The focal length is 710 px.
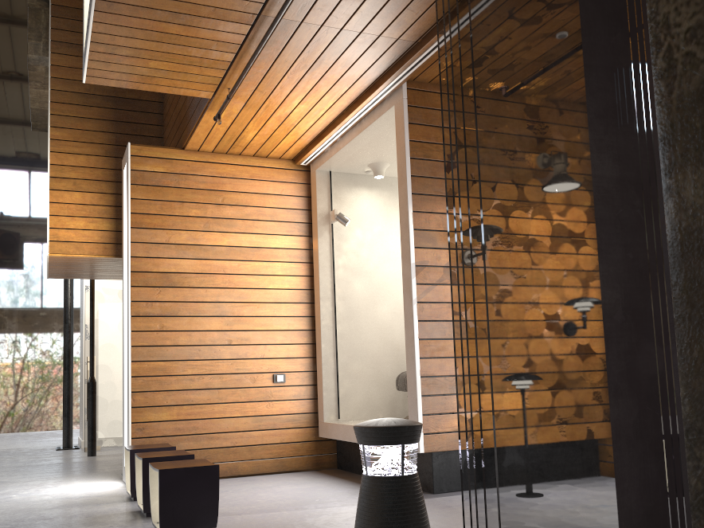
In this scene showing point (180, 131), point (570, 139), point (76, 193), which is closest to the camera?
point (570, 139)

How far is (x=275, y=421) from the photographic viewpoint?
6596 mm

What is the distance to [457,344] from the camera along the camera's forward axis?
2.59m

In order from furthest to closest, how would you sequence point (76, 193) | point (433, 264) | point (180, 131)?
1. point (76, 193)
2. point (180, 131)
3. point (433, 264)

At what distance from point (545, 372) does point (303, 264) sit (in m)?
4.69

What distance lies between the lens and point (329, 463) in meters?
6.74

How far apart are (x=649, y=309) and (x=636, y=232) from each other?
0.30 m

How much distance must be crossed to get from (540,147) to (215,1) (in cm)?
243

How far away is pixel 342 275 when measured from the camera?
6.92 metres

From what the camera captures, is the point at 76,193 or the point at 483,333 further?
the point at 76,193

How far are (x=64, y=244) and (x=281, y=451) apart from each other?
3096 millimetres

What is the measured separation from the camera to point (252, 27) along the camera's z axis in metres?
4.51

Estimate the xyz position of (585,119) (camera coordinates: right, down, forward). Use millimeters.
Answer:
(886, -548, 2713)

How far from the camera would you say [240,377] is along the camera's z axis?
21.4 ft

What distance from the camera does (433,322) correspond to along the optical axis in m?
5.10

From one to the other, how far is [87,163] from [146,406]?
2816 mm

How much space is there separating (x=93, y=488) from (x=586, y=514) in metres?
4.84

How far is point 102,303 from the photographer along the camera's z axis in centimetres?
1009

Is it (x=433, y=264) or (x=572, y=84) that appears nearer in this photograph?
(x=572, y=84)

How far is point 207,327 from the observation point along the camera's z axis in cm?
649

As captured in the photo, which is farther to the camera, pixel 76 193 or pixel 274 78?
pixel 76 193

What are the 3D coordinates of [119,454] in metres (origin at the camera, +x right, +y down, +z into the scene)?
(-3.07, 2.50, 9.14)

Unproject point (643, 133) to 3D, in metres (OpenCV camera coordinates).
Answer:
(1.15, -0.51, 2.82)
